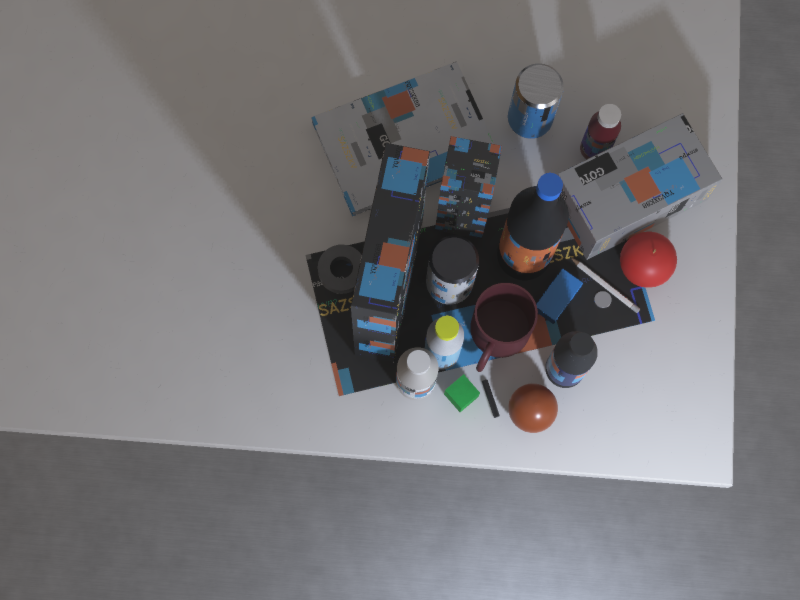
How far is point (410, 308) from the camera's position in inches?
73.92

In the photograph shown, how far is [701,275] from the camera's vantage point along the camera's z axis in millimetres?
1896

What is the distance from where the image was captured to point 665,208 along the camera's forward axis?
6.001 feet

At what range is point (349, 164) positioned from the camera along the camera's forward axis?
6.263 feet

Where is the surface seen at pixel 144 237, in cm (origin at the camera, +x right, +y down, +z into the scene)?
(-36.0, -8.8, 189.8)

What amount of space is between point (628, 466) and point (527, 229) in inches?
14.68

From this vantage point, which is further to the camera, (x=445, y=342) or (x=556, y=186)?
(x=445, y=342)

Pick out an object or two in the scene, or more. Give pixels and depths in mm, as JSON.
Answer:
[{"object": "mug", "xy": [502, 321], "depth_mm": 1871}, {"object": "block", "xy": [461, 393], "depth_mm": 1816}]

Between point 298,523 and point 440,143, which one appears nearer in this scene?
point 440,143

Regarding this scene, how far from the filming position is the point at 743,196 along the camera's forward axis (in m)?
2.685

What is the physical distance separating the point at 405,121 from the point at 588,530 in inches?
38.20

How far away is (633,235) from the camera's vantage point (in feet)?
6.228

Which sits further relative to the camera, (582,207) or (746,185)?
(746,185)

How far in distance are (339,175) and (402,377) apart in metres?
0.327

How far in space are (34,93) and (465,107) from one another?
24.53 inches

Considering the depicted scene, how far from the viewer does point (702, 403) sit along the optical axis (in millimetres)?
1852

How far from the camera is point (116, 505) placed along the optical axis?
2.517 m

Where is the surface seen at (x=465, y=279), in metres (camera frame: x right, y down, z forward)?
(0.086, -0.027, 1.765)
